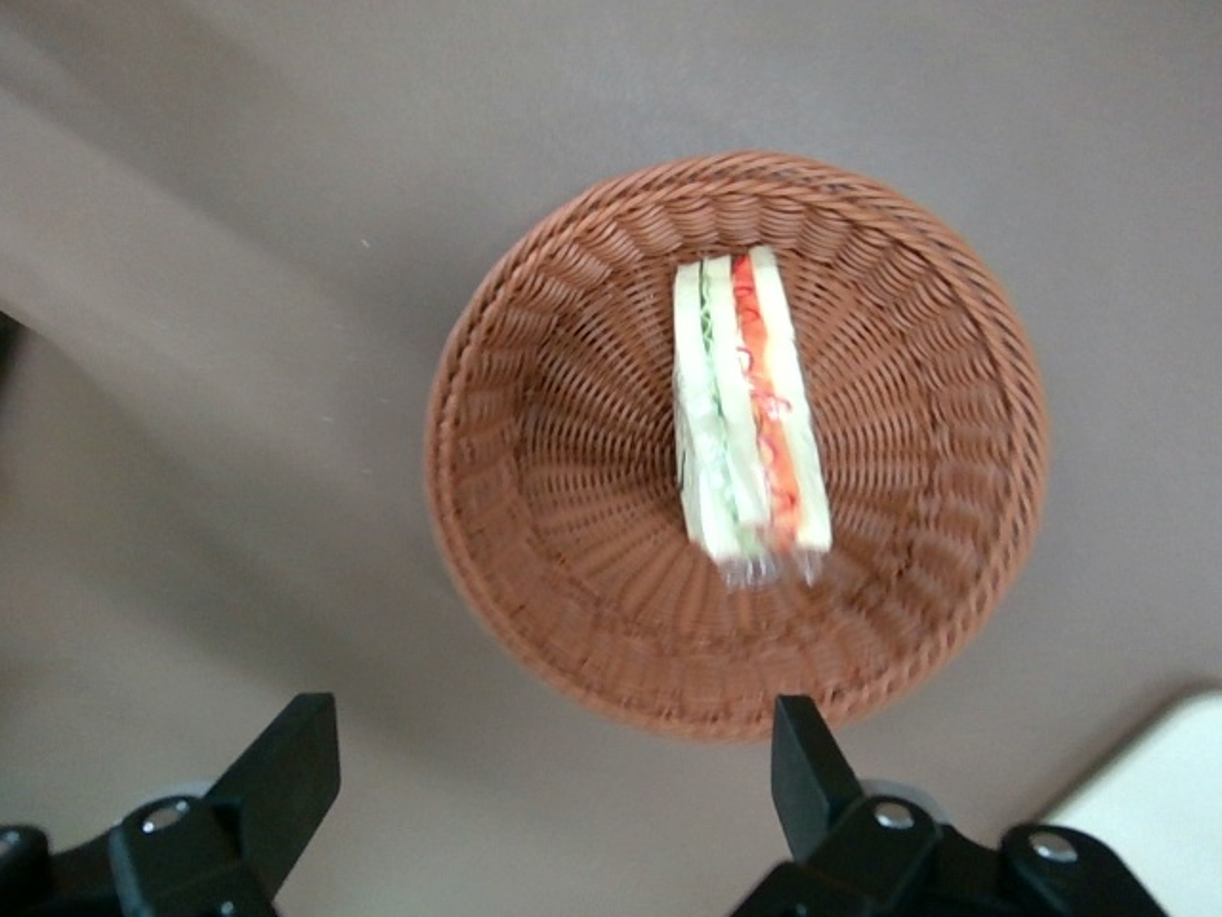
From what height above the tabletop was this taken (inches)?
The lens's height over the tabletop is 15.5 inches.

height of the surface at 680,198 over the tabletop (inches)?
The surface at 680,198 is 2.2 inches above the tabletop.

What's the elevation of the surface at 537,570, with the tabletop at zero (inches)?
The surface at 537,570 is 0.9 inches above the tabletop.

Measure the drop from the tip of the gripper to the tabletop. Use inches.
The tool tip's height over the tabletop is 10.0 inches.

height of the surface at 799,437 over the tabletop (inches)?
Relative to the tabletop, the height of the surface at 799,437 is 4.1 inches.

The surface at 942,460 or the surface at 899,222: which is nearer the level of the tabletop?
Of the surface at 942,460 and the surface at 899,222, the surface at 942,460 is lower.

